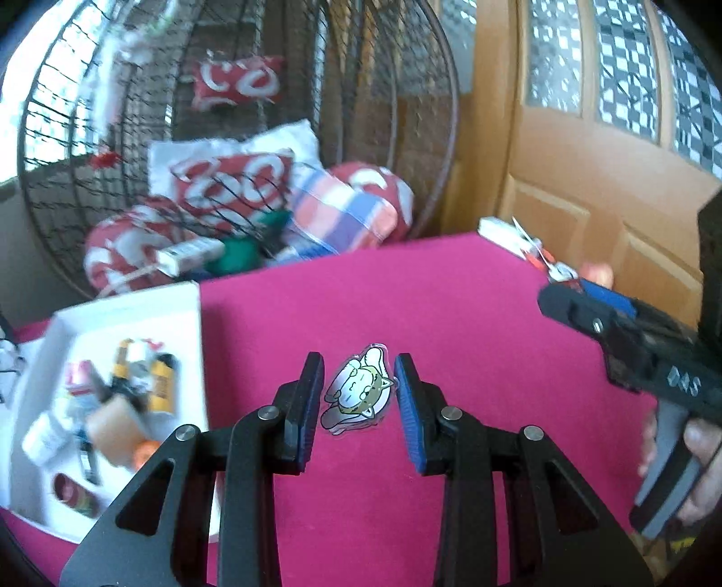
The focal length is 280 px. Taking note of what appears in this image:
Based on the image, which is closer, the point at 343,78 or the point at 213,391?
the point at 213,391

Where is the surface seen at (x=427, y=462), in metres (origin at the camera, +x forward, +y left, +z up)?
(0.062, -0.019, -0.044)

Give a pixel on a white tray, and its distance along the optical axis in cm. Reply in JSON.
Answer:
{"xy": [190, 307], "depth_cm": 32.7}

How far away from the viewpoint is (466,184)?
26.54 inches

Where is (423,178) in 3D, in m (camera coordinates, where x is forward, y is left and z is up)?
(0.619, -0.160, 0.284)

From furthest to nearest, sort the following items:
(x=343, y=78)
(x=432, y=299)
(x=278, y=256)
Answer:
1. (x=343, y=78)
2. (x=278, y=256)
3. (x=432, y=299)

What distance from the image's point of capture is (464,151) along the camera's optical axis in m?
0.639

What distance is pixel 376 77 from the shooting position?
26.53 inches

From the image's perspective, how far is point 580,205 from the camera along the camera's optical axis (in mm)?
434

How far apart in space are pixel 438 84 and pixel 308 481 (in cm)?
78.8

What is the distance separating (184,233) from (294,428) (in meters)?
0.633

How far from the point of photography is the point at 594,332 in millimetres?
94

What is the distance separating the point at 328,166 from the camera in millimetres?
859

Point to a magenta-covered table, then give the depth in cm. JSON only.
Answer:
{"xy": [451, 280], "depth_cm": 43.9}

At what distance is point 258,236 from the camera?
1.846 feet

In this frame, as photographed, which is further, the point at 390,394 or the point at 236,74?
the point at 236,74

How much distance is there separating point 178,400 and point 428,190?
614 millimetres

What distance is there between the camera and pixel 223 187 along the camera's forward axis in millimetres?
681

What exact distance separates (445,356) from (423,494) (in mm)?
163
